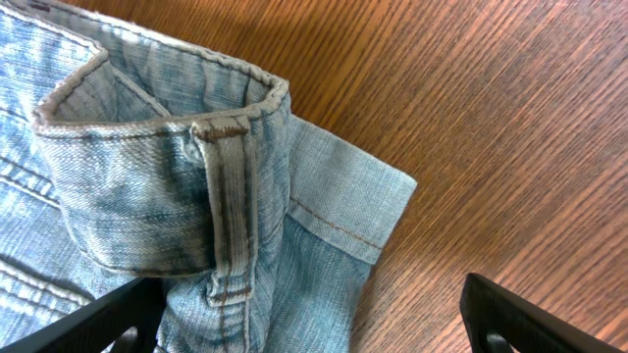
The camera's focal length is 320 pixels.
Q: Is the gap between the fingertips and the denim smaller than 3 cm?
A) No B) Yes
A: A)
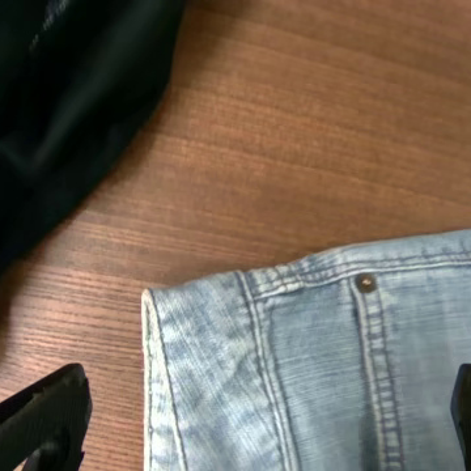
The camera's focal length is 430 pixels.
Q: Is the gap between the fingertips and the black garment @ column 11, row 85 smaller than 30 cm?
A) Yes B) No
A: A)
